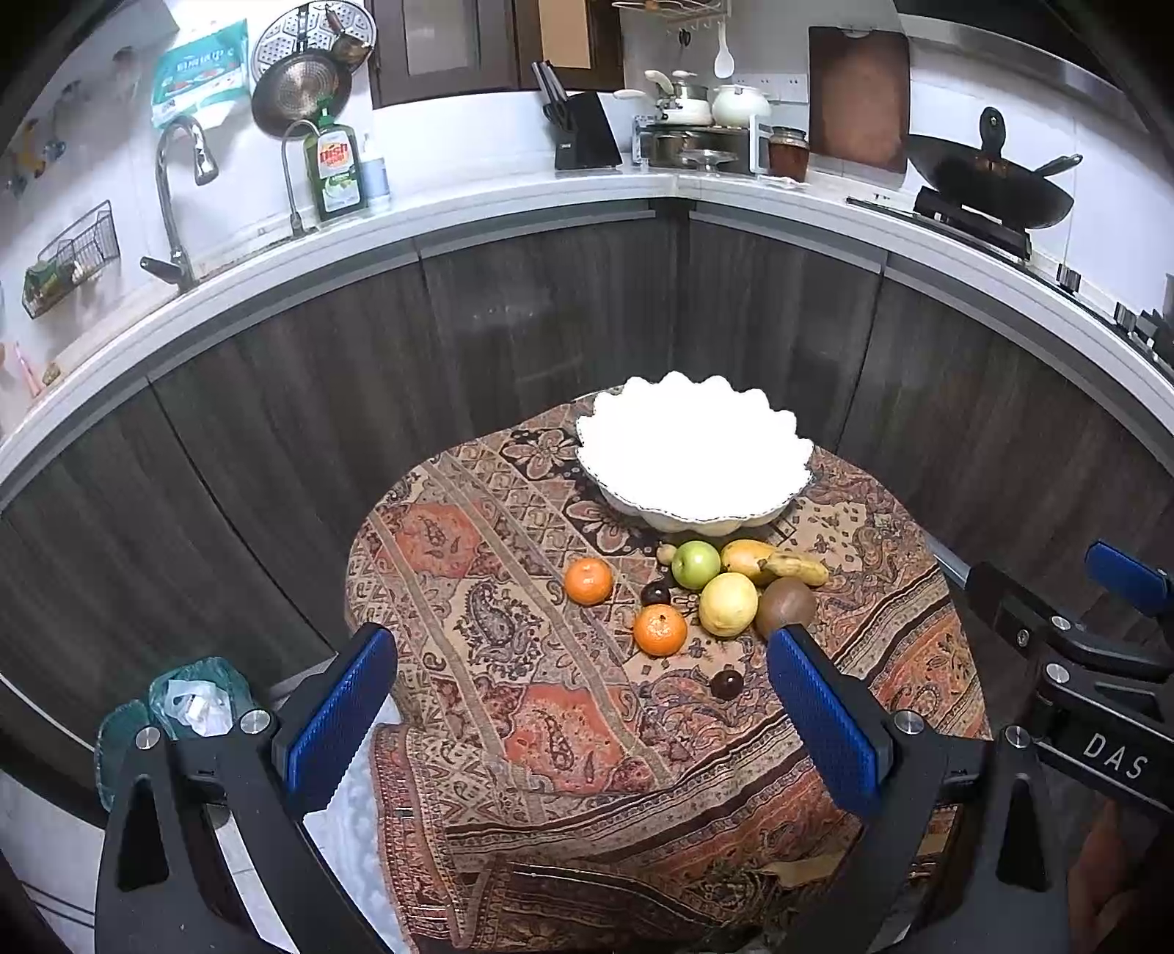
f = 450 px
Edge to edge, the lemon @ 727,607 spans 6 cm.
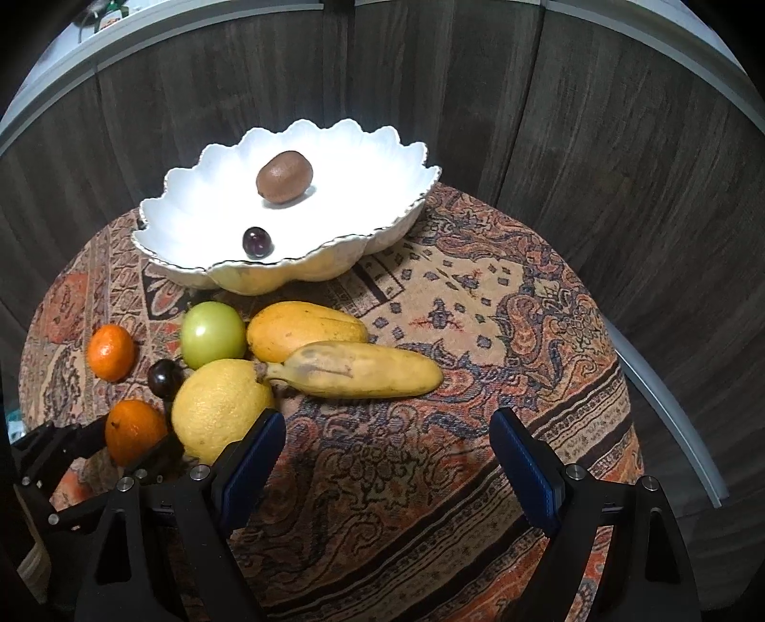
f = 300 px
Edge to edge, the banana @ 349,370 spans 3 cm.
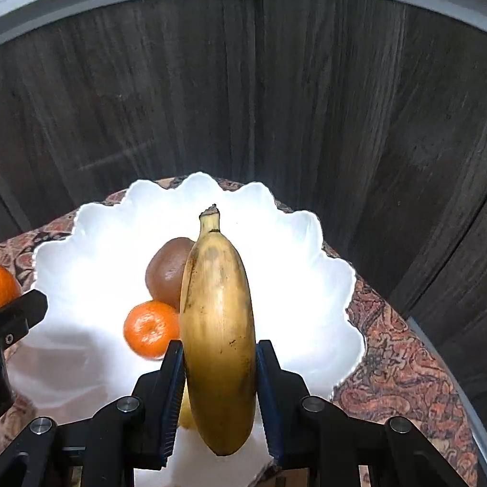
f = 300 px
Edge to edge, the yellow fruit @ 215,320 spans 3 cm.
